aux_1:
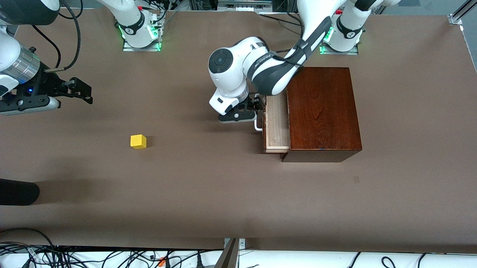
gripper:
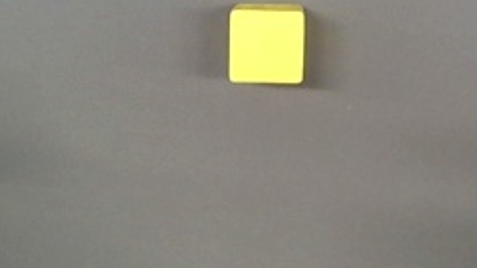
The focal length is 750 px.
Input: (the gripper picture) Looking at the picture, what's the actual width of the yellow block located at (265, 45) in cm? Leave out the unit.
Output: 5.2
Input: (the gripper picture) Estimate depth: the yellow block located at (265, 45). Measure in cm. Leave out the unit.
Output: 49.7
